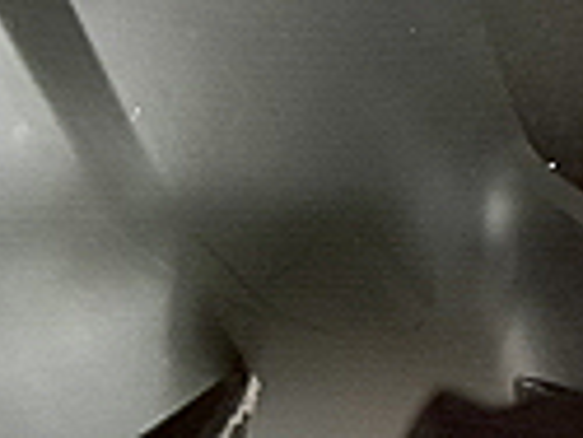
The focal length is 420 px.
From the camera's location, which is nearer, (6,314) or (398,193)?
(6,314)

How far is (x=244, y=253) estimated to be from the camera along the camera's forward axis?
0.132 m

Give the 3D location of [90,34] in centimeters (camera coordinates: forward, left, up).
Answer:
(11.3, 5.3, 4.9)

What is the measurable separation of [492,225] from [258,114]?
8.9 cm

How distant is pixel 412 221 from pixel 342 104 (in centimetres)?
4.7

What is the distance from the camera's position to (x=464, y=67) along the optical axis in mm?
141

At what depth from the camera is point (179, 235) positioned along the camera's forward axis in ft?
0.413

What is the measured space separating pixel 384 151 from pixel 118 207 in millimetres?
85

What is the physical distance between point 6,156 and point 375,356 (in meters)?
0.129

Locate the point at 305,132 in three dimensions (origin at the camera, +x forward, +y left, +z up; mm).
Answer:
(132, -4, 27)

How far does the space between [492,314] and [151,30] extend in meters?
0.144

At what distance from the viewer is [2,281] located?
11.5 centimetres

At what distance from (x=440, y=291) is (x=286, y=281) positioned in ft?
0.189

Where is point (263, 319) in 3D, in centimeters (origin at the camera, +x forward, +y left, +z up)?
(13.6, 0.9, -3.3)

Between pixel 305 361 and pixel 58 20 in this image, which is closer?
pixel 58 20

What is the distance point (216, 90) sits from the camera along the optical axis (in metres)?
0.123

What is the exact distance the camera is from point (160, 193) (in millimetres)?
123

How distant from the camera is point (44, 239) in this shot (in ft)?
0.381

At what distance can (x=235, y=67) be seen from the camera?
0.124 metres

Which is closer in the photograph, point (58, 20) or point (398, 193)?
point (58, 20)

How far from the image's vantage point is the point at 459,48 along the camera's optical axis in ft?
0.459
